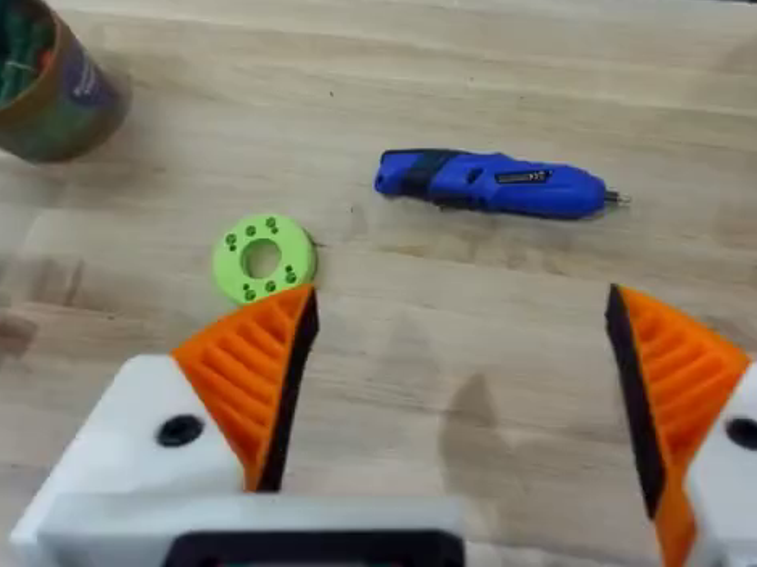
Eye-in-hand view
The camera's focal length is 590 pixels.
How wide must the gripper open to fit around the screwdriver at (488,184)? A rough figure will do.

Roughly 52 millimetres.

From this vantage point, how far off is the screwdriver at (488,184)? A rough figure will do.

Roughly 512 millimetres.

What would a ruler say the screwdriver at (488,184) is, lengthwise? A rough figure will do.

Roughly 222 millimetres.

